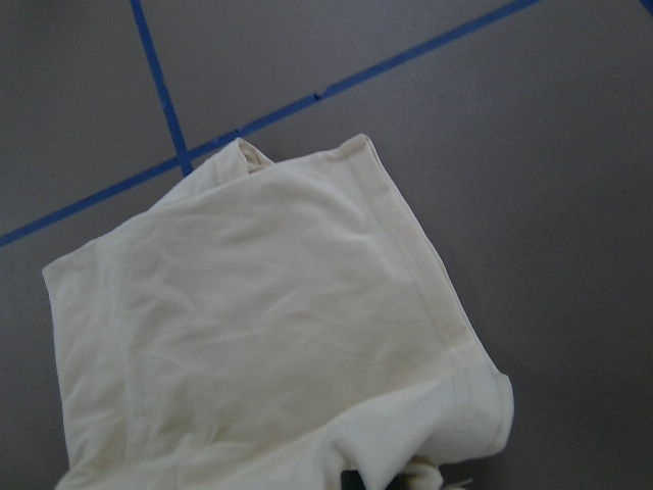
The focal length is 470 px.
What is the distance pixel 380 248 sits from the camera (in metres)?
0.348

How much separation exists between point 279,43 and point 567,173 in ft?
0.877

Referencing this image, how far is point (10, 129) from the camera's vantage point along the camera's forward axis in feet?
1.511

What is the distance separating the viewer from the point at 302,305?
1.129ft

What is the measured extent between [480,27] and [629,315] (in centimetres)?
25.1

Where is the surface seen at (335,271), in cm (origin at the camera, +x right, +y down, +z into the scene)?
(0.5, 2.0, 35.0)

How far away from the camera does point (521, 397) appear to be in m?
0.301

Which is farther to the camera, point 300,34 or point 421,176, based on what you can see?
point 300,34

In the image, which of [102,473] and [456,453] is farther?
[102,473]

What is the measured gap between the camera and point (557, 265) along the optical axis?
0.321 meters

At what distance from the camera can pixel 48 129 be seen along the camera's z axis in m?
0.450

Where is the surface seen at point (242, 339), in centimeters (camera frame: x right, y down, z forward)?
(-6.2, 7.0, 34.2)

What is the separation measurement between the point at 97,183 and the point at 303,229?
0.200 metres

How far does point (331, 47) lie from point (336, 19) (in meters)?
0.029

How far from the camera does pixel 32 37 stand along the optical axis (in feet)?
1.623

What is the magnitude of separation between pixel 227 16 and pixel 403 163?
233 mm

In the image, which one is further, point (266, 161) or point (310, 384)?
point (266, 161)

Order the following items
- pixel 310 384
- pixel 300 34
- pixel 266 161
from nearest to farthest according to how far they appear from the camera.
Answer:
1. pixel 310 384
2. pixel 266 161
3. pixel 300 34

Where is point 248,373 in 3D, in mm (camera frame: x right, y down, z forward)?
(-56, 91, 333)

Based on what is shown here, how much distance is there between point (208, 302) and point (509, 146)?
255 mm

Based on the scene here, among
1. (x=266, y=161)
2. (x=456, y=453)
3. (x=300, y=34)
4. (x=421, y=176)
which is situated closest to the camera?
(x=456, y=453)

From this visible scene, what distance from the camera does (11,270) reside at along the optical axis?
41.0 centimetres

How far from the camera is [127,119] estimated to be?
17.11 inches
